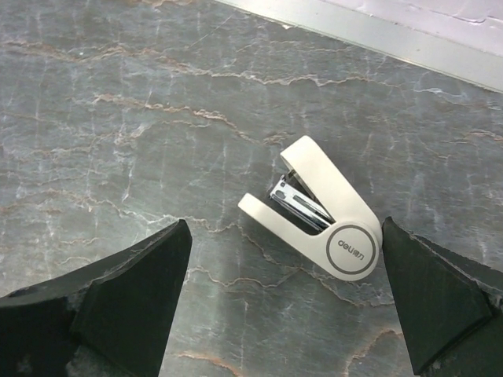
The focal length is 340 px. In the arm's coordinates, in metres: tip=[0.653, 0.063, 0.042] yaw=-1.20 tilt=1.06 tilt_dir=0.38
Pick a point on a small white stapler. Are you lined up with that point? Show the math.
Small white stapler: at (342, 249)
Going straight down, the gripper lands at: (284, 228)
Gap right in the image ≈ 0.024 m
Gap up in the image ≈ -0.009 m
Image right, in the arm's axes = (cos(yaw), sin(yaw)) = (cos(-1.20), sin(-1.20)) = (0.362, -0.932)
Image up, in the arm's axes = (-sin(yaw), cos(yaw)) = (0.932, 0.362)
Move = gap right × image right + gap up × image up = 0.024 × (0.362, -0.932) + (-0.009) × (0.932, 0.362) = (0.000, -0.026) m
New position = tip + move = (0.653, 0.063) + (0.000, -0.026) = (0.653, 0.037) m
Length of the move = √(0.000² + (-0.026)²) = 0.026 m
Lined up (within 0.02 m)? 0.026 ≥ 0.02, so no
